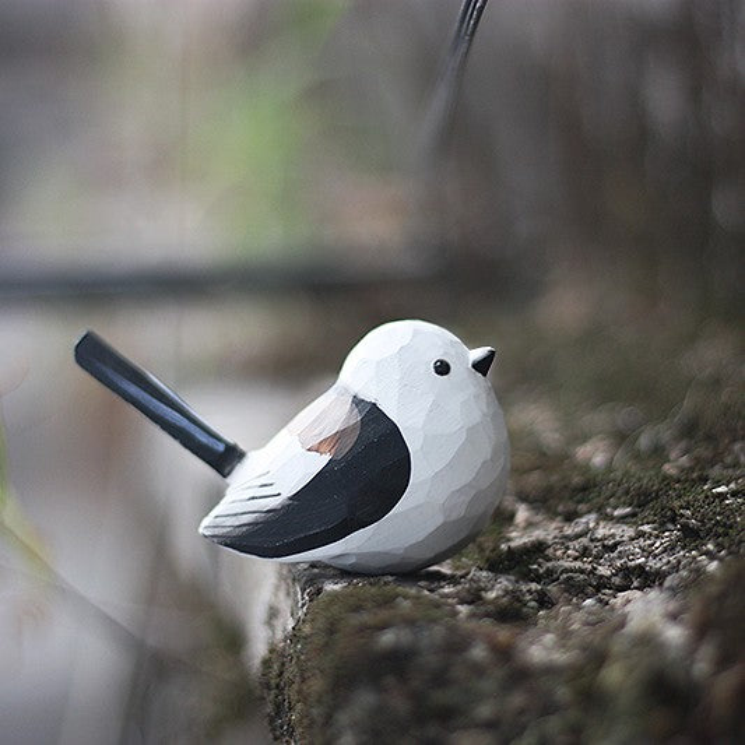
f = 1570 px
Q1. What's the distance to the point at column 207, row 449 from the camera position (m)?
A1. 0.375

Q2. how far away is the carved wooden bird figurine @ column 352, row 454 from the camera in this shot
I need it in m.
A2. 0.346

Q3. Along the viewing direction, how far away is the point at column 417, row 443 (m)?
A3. 0.346

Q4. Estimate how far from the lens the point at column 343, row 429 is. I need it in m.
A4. 0.351

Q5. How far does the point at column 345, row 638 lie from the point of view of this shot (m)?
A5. 0.317

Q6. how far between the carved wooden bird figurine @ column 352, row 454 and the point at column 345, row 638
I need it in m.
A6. 0.046

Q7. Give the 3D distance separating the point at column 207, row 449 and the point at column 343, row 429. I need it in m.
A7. 0.041

